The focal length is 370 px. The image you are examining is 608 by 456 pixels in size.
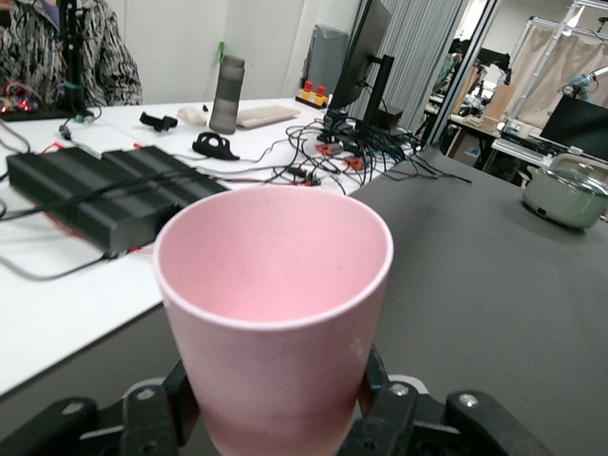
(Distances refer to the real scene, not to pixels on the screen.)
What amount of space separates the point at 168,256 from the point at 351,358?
6.2 cm

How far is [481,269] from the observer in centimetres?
79.6

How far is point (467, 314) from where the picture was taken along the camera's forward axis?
634 mm

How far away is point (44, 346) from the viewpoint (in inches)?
14.96

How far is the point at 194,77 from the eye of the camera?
2603mm

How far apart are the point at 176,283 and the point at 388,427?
73 millimetres

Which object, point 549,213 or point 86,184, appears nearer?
point 86,184

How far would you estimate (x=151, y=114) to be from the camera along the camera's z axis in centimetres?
108.3

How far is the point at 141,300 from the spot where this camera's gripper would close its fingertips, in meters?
0.366

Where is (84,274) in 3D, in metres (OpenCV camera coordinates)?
(-0.293, 0.055, 0.480)

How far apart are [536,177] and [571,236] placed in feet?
0.798

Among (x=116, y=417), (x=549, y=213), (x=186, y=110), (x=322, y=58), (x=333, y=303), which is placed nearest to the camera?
(x=116, y=417)

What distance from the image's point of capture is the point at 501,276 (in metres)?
0.795

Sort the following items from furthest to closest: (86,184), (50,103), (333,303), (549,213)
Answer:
(549,213), (50,103), (86,184), (333,303)

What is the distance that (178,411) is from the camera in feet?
0.403

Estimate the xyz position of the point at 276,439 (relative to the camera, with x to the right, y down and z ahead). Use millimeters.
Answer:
(-9, 63, 111)

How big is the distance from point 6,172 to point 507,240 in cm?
109.7

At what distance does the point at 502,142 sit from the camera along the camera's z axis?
8.751ft

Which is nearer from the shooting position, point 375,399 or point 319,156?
point 375,399

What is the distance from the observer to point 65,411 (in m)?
0.102

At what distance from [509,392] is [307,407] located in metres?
0.512

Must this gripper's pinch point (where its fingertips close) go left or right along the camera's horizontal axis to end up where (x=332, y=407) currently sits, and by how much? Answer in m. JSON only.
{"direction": "right", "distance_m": 0.018}

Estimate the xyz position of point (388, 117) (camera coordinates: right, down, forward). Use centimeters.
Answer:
(34.1, -48.2, 154.6)

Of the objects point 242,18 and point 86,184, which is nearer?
point 86,184

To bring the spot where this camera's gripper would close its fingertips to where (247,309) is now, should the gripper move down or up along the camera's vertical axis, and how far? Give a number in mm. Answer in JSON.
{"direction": "up", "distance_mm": 30}

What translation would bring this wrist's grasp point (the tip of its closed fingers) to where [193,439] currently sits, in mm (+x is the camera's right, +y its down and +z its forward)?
(-95, 130, 173)

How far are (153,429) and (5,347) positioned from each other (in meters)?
0.391
